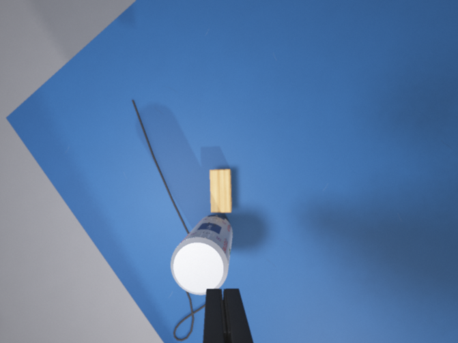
Q: Determine the left-right offset of the can from the fingertips.
A: 0.4 inches left
Q: Along the gripper's pointing direction, how far is the fingertip plane from the can?
A: 3.3 inches
Q: In the image from the wrist camera, what shift lines the gripper up on the surface at 332,24?
A: 6.5 inches right, then 8.1 inches up
Q: Should the hand be moved left or right to match up with the surface at 418,243?
A: right
